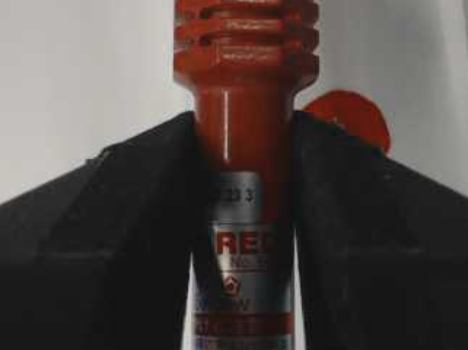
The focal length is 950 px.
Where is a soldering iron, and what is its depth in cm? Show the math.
Position in the image: (242, 29)
Edge pixels: (175, 78), (315, 78)
Span in the image = 315 − 175 = 140 px
Real span ≈ 2.2 cm
Depth = focal length × real span / span in the image = 950 × 2.2 / 140 = 14.9 cm
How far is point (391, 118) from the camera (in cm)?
19.4
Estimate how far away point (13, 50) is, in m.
0.21
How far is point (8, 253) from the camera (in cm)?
8.3
